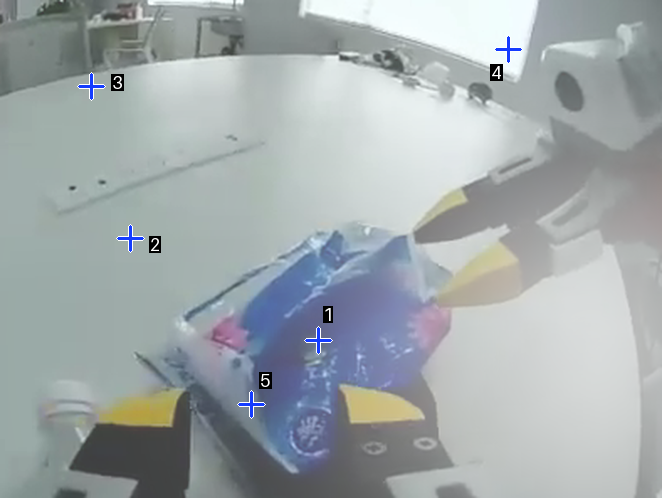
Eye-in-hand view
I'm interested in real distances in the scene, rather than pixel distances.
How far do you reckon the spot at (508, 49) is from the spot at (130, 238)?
around 2.423m

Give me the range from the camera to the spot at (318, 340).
around 0.172m

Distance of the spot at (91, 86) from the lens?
around 0.565m

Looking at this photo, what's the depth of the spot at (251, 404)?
around 0.135m

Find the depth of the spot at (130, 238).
around 0.258m

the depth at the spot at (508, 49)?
around 1.827m

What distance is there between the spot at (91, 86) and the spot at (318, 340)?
around 0.738m

